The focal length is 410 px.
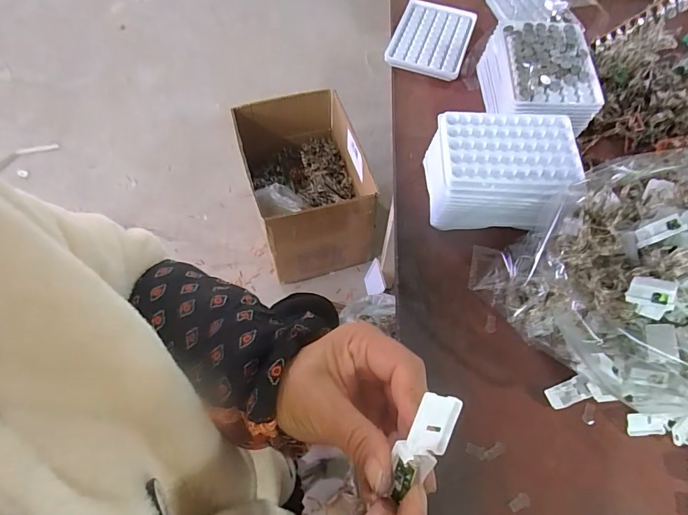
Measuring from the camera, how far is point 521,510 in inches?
11.83

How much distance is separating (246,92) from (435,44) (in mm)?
1213

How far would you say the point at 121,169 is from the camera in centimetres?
134.4

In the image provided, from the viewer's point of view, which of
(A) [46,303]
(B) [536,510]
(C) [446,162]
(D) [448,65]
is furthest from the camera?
(D) [448,65]

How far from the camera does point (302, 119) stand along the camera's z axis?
3.874ft

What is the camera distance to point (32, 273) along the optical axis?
19.1cm

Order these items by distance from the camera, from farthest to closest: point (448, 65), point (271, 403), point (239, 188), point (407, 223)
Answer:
point (239, 188) → point (448, 65) → point (407, 223) → point (271, 403)

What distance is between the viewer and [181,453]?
0.794ft

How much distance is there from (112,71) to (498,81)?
170.3 cm

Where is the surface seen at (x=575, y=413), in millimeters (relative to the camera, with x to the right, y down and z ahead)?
(196, 132, 331)

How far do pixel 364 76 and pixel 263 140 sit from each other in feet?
2.415

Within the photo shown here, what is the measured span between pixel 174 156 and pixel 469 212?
1.223m

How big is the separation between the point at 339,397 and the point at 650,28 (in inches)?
21.50

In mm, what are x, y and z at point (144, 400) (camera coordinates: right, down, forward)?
(-111, 80, 227)

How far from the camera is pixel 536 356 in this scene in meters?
0.352

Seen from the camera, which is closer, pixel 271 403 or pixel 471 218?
pixel 271 403

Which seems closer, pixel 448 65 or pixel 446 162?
pixel 446 162

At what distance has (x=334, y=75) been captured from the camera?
5.883ft

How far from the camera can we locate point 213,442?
0.846 feet

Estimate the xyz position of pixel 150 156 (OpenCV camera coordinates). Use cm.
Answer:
(-63.1, -32.8, 137.4)

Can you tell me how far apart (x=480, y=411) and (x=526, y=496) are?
6.9 centimetres

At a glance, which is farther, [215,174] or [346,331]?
[215,174]

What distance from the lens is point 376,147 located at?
4.786 ft
